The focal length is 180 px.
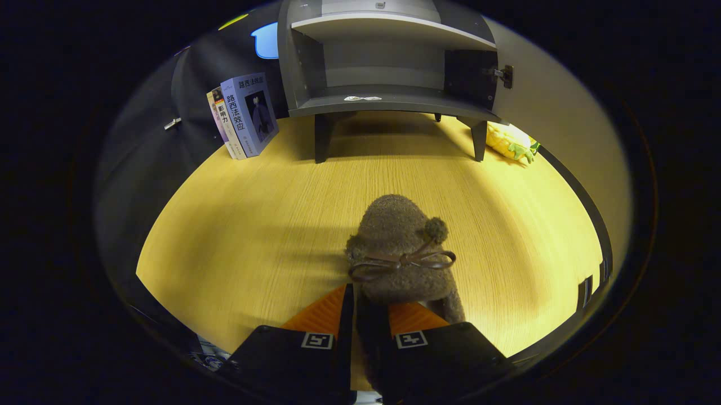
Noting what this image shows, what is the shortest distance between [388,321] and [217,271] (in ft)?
0.742

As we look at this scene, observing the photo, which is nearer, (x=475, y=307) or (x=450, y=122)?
(x=475, y=307)

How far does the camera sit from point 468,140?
391 millimetres

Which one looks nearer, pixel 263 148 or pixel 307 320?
pixel 307 320

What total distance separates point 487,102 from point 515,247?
301 millimetres

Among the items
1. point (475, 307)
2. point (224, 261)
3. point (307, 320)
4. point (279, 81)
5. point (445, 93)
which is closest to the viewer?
point (307, 320)

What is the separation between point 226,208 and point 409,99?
36.7 cm

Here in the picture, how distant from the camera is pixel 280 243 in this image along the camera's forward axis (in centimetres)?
20.6

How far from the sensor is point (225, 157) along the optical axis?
41.0 cm

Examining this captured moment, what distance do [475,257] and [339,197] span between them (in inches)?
7.91

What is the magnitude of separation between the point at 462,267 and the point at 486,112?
29.1 centimetres

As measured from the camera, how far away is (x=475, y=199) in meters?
0.246

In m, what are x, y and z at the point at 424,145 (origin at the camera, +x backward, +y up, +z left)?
(-0.367, 0.162, -0.129)

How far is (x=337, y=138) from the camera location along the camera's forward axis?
0.402m

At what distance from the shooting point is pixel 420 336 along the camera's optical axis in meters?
0.062

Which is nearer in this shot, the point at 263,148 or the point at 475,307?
the point at 475,307

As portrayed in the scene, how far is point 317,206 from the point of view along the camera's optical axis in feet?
0.818

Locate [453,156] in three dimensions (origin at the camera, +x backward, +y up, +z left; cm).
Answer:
(-33.7, 12.8, -18.2)

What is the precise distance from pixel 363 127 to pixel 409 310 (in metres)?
0.475

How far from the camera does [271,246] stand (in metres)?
0.203

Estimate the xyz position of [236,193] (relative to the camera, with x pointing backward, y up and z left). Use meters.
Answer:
(-0.283, 0.036, 0.239)

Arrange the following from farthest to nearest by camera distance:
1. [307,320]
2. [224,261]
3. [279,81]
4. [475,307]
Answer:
[279,81]
[224,261]
[475,307]
[307,320]

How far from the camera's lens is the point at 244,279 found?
168mm
